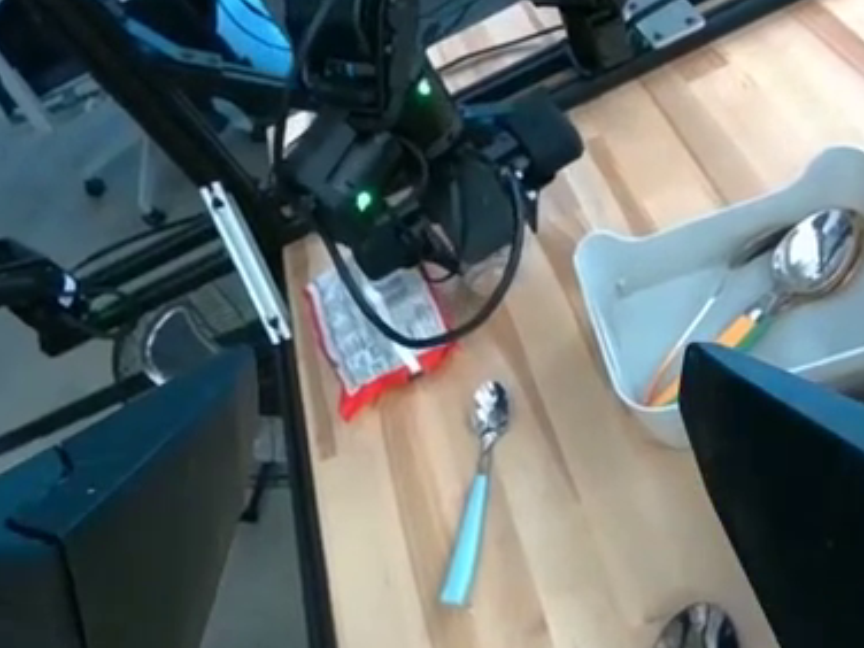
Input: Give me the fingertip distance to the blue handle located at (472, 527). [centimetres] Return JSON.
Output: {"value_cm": 42.4}
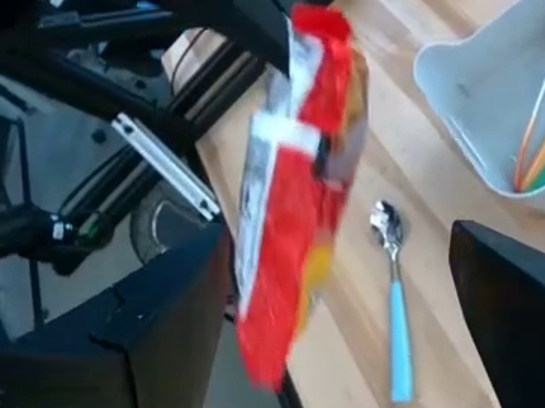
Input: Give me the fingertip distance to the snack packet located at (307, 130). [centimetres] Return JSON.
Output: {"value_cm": 3.8}
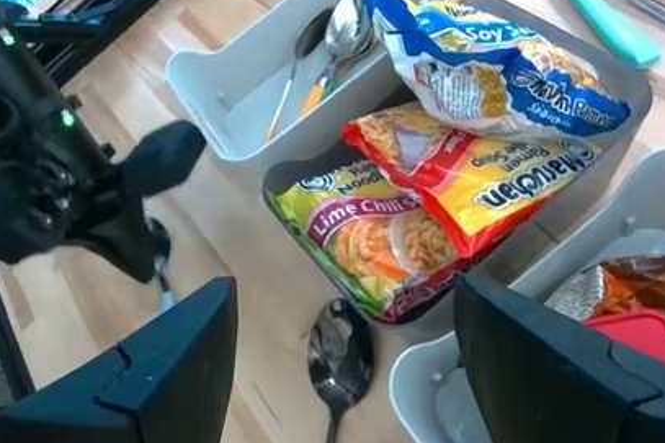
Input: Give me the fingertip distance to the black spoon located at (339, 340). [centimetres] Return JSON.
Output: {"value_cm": 22.6}
